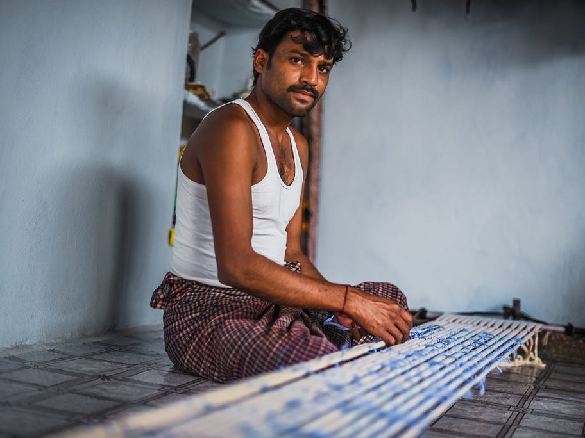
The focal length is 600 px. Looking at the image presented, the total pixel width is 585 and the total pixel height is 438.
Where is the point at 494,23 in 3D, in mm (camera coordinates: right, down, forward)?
(1246, -1206, 3680)

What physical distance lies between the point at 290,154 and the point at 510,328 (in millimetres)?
1231

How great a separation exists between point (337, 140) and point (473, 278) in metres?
1.31

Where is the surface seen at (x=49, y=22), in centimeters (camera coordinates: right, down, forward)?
(-88, -71, 216)

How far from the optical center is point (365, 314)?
1676 mm

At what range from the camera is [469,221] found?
368cm

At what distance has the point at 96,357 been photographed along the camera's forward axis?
2.07 m

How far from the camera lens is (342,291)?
1.68m

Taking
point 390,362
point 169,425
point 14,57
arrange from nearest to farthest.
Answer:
point 169,425 < point 390,362 < point 14,57

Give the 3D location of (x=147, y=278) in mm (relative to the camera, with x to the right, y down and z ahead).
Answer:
(-690, 285, 2834)

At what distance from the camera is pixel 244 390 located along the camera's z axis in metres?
1.03

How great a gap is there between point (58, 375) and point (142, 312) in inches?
41.7

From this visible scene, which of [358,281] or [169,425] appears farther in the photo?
[358,281]

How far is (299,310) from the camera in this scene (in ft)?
6.54

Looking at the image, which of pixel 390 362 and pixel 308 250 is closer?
pixel 390 362

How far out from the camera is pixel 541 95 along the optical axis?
138 inches

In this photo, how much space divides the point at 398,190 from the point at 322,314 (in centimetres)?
199

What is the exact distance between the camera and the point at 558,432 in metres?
1.54

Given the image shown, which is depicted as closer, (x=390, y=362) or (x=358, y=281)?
(x=390, y=362)

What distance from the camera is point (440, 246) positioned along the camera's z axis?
376 centimetres

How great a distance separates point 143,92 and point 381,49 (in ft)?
6.40

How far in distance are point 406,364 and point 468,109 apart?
2.66 meters

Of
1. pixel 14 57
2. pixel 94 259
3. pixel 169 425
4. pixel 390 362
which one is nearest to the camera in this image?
pixel 169 425
